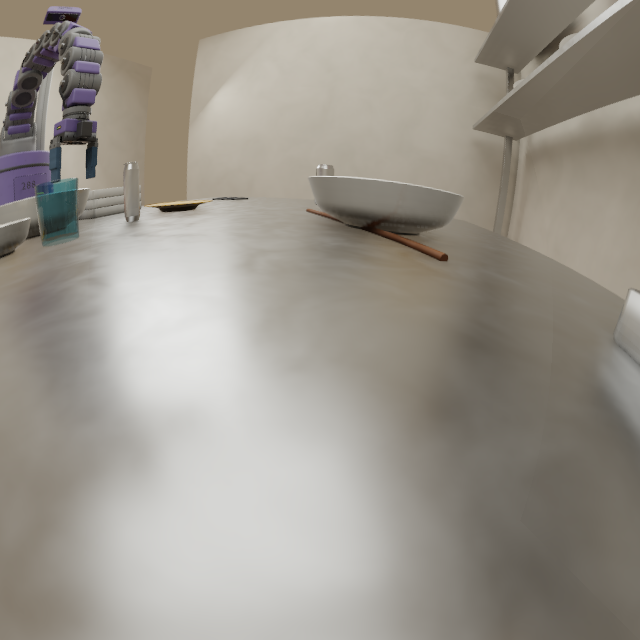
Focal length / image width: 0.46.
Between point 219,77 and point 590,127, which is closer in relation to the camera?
point 590,127

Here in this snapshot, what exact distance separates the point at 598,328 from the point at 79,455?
1.000 feet

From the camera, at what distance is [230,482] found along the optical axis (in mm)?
58

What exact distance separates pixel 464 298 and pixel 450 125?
7.391 feet

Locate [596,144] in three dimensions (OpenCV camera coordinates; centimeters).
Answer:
(123.8, -78.6, 73.9)

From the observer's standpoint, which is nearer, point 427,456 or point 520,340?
point 427,456

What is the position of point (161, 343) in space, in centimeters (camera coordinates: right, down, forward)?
(-6.5, 1.0, 10.9)

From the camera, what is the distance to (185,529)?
0.045 metres

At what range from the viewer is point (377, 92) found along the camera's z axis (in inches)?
68.44

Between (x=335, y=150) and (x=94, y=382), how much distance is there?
2.344 meters

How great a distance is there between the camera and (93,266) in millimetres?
209

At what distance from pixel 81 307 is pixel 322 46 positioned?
8.679ft

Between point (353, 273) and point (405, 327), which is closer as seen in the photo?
point (405, 327)

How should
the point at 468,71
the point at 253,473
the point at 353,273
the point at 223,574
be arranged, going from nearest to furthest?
the point at 223,574 → the point at 253,473 → the point at 353,273 → the point at 468,71

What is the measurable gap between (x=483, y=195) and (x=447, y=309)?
7.378 feet

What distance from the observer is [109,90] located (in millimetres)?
1794

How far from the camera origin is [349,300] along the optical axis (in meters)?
0.166

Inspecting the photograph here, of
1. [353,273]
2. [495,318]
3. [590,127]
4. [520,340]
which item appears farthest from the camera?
[590,127]

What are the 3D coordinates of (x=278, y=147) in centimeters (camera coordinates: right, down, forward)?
(-33.4, -138.9, 209.6)

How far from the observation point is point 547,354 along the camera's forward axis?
121 millimetres

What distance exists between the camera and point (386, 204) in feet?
1.246

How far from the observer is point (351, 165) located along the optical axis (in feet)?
6.666

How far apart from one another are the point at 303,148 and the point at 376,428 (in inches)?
95.07
